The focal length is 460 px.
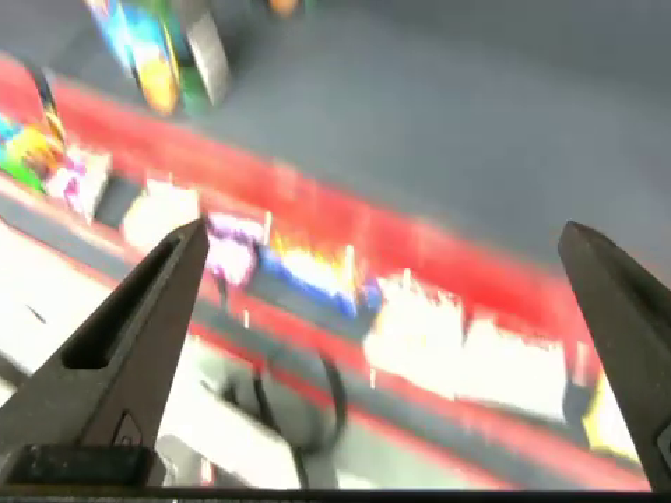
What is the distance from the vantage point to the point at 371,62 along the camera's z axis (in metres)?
0.301

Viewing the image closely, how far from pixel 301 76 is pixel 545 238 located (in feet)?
0.594

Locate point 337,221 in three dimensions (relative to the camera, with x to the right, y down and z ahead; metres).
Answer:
(0.001, -0.017, 0.271)

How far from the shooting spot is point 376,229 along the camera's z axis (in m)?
0.262

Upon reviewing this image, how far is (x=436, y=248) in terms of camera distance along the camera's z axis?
9.91 inches

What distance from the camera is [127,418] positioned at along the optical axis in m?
0.078

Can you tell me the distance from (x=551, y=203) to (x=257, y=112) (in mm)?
181

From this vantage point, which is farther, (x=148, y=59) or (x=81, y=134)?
(x=81, y=134)

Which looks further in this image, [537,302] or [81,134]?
[81,134]

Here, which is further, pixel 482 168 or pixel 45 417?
pixel 482 168

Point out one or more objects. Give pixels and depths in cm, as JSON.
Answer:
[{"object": "red rail", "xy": [488, 266], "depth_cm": 24.5}]

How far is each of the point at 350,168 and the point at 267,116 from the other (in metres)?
0.065

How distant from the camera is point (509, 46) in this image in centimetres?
29.8

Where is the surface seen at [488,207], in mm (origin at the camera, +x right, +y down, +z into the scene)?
(84, -24, 250)

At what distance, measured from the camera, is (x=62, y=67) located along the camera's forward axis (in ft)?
1.048

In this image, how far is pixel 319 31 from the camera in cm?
31.6

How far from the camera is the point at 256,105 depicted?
29.2cm

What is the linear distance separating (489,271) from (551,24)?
0.603 feet
